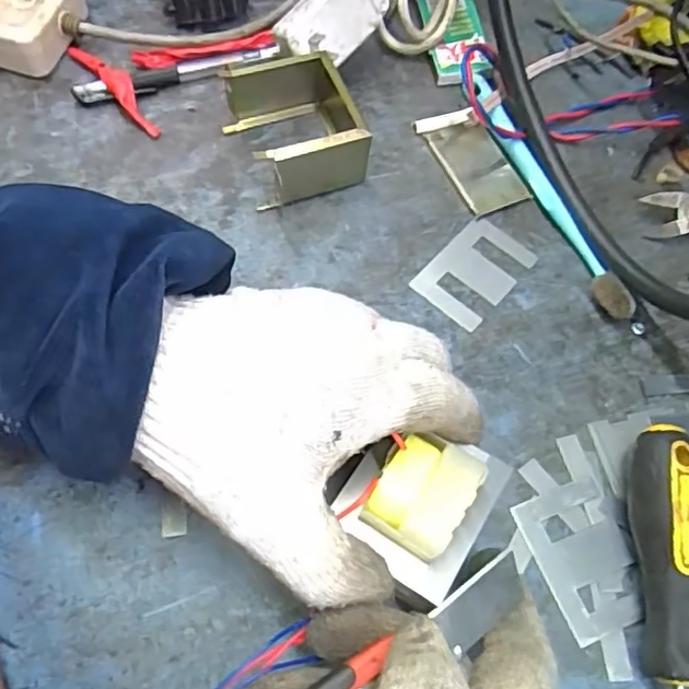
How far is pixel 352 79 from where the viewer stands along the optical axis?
419mm

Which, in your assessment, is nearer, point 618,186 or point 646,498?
point 646,498

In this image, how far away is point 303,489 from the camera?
0.222 m

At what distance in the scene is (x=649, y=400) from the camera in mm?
332

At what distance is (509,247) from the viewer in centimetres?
36.9

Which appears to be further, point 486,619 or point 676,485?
point 676,485

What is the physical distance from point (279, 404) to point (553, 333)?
18.8 cm

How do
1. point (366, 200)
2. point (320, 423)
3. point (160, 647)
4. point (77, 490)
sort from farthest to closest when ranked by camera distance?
point (366, 200) → point (77, 490) → point (160, 647) → point (320, 423)

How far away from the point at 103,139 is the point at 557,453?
31.3 cm

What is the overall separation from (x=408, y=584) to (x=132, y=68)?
348mm

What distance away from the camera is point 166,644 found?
267 mm

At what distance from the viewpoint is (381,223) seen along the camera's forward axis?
37.0 cm

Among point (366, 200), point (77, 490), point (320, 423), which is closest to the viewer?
point (320, 423)

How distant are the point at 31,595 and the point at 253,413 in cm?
14.3

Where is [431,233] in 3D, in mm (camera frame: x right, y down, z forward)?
(50, -64, 370)

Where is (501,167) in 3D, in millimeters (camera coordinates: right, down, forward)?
(99, -111, 403)

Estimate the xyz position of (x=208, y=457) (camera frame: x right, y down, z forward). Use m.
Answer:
(-0.048, 0.040, 0.222)

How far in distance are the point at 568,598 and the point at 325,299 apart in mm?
176

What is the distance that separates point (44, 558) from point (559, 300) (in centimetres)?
29.0

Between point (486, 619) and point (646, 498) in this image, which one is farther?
point (646, 498)

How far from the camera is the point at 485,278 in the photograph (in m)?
0.358

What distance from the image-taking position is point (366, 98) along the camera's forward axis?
413 mm

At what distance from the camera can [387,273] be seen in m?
0.356
